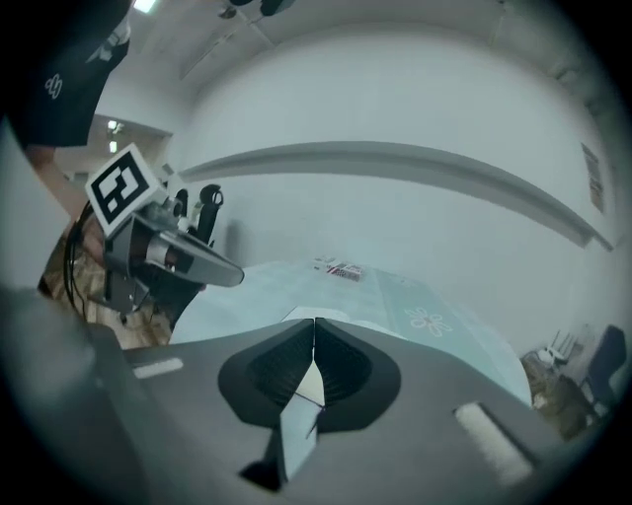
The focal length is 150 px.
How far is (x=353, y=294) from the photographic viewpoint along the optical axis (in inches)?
20.48

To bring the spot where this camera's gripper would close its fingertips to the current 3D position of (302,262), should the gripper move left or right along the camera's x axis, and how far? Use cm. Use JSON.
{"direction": "left", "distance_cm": 7.0}

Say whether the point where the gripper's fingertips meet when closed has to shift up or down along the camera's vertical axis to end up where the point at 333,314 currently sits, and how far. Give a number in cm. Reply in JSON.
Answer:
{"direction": "down", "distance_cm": 10.8}

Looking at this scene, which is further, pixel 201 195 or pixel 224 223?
pixel 224 223

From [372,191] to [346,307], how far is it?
75.9 centimetres

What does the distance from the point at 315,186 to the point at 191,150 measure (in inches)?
79.95

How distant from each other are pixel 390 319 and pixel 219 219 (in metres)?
1.82

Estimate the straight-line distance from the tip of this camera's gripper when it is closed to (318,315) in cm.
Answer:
26.4

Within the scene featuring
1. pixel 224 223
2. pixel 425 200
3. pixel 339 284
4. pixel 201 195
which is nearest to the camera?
pixel 339 284

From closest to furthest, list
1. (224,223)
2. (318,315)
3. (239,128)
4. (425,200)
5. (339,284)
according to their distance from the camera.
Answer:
(318,315) → (339,284) → (425,200) → (239,128) → (224,223)

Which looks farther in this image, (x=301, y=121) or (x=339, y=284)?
(x=301, y=121)

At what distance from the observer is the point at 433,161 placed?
2.310 feet

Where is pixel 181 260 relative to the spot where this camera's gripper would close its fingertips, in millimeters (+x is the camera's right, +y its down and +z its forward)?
(-120, -41, 5)

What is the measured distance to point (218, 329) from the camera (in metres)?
0.25

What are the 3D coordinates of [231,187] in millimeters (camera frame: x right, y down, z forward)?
(-899, -638, 1392)

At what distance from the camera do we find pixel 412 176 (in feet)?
2.56

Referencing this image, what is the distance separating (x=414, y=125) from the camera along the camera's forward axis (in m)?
0.60

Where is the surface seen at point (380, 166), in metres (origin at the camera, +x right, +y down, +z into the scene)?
(0.412, -0.530, 0.850)

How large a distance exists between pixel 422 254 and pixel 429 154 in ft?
1.96

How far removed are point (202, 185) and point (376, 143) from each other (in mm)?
2112

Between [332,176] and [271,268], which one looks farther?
[332,176]

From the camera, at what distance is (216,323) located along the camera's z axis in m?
0.26

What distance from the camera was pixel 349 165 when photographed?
0.93 metres

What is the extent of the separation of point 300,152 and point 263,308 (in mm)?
1107

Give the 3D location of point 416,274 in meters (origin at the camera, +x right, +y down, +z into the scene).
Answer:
(0.619, 0.165, 0.823)

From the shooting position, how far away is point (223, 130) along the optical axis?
1.18 meters

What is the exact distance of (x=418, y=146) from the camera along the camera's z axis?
61.7 cm
